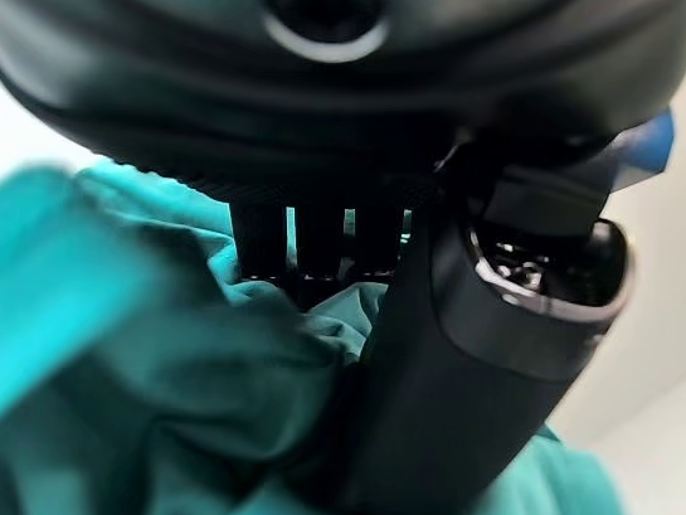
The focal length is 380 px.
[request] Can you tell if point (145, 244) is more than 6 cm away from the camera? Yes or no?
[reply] Yes
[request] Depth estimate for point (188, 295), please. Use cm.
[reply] I'd estimate 8.6 cm.
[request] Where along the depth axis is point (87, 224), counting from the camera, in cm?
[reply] The depth is 9.0 cm.
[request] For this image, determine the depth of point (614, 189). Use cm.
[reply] Its depth is about 6.0 cm.
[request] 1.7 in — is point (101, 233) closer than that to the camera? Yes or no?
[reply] No
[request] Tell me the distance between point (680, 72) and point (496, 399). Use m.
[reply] Close to 0.054 m.
